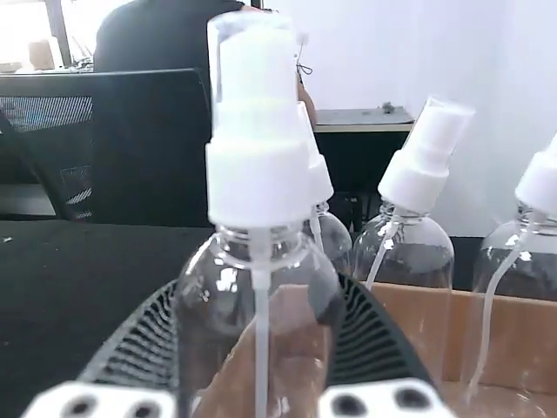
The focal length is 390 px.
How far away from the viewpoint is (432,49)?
1.443m

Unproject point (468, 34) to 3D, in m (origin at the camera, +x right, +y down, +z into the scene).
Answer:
(0.635, -0.549, 1.288)

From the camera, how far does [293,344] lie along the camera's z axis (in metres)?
0.098

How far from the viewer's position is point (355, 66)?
164.4cm

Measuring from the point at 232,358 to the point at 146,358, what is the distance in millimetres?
20

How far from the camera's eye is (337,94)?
1.744 m

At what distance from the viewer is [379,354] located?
8.8 cm

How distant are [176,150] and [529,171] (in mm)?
554

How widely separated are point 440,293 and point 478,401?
59mm

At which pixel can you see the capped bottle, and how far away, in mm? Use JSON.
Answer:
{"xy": [256, 261], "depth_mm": 95}

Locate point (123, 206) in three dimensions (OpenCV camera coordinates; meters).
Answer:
(-0.271, 0.006, 0.716)

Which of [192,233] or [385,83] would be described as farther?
[385,83]

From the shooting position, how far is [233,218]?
9.2cm

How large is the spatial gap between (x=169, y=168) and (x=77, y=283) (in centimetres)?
36.8

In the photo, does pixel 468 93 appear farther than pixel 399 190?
Yes

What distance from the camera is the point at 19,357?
0.758 feet

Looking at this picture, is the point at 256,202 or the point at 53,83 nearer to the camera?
the point at 256,202

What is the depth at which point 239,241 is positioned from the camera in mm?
95
